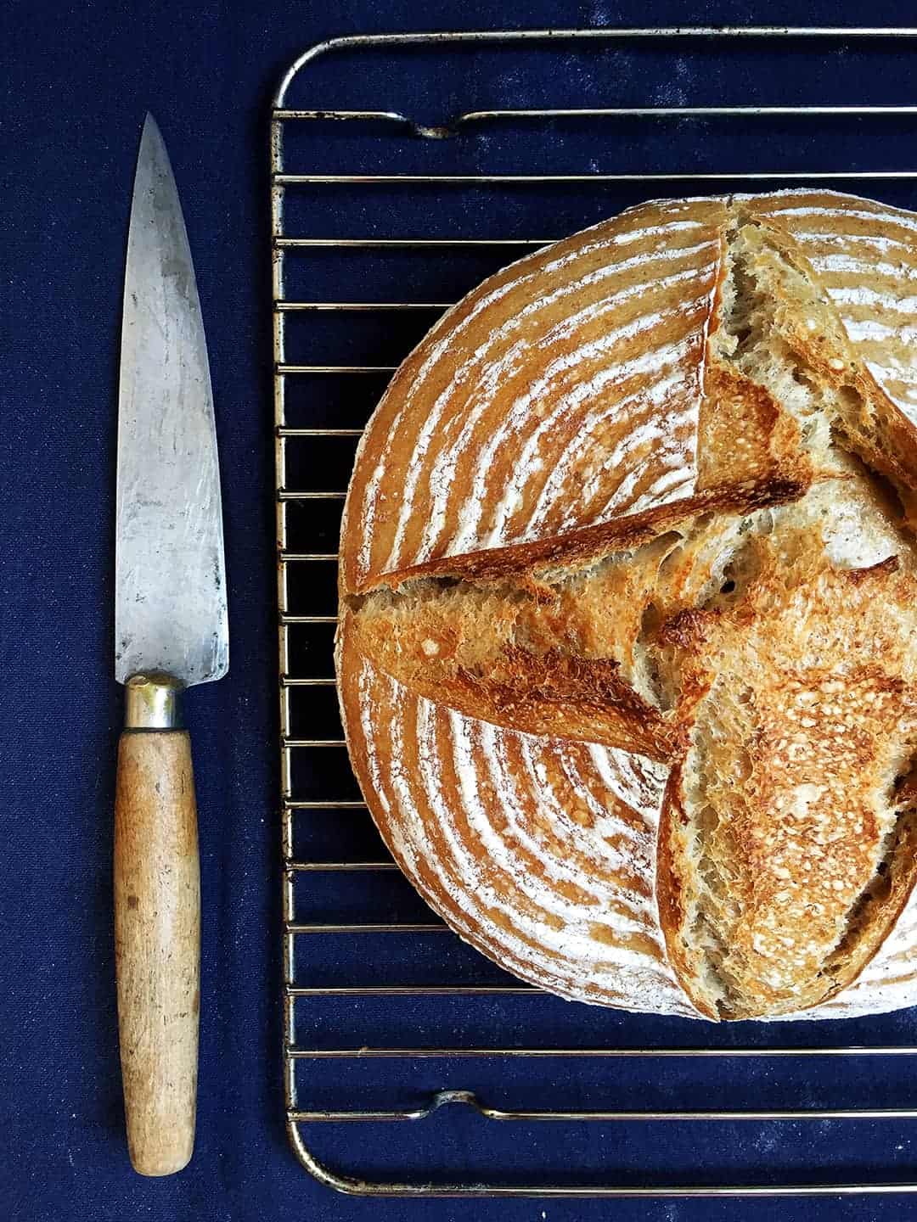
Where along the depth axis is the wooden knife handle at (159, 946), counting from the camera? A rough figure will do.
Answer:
17 inches
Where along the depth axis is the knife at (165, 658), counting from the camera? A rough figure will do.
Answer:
17 inches
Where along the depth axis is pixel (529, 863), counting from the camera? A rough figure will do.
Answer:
15 inches
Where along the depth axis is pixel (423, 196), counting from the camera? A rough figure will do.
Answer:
17 inches
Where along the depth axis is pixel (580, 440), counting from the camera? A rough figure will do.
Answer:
15 inches
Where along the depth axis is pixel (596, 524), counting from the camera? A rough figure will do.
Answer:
15 inches
